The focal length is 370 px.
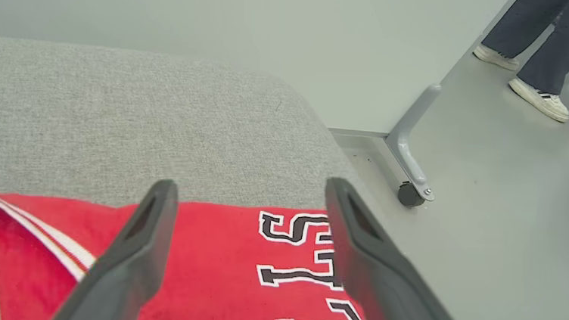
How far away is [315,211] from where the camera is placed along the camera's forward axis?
10.26 inches

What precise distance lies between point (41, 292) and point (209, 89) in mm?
237

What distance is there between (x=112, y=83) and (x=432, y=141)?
1.008m

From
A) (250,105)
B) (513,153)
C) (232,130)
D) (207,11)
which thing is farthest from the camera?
(513,153)

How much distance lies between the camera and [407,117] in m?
0.958

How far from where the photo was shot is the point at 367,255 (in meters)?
0.084

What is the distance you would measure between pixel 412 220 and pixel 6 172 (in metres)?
0.815

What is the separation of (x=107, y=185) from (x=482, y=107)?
1.466 meters

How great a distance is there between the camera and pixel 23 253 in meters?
0.148

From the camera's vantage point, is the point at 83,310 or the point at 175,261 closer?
the point at 83,310

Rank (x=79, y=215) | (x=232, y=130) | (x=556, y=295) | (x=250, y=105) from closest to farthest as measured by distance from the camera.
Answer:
(x=79, y=215)
(x=232, y=130)
(x=250, y=105)
(x=556, y=295)

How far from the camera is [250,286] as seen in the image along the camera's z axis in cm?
18.8

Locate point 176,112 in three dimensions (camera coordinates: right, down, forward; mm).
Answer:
(-88, -39, 298)

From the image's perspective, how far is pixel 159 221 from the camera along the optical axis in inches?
3.42

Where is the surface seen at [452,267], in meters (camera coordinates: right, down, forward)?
(0.346, 0.224, 0.822)

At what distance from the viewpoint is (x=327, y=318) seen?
0.196 metres

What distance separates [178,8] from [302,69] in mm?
281

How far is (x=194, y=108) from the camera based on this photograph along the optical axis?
0.312 metres

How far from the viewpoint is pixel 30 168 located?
0.669 ft

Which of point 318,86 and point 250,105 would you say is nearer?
point 250,105

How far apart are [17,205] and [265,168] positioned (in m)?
0.176

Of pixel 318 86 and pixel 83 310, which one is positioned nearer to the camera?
pixel 83 310

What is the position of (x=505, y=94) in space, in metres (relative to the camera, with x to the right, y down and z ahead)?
(0.894, -0.266, 1.631)
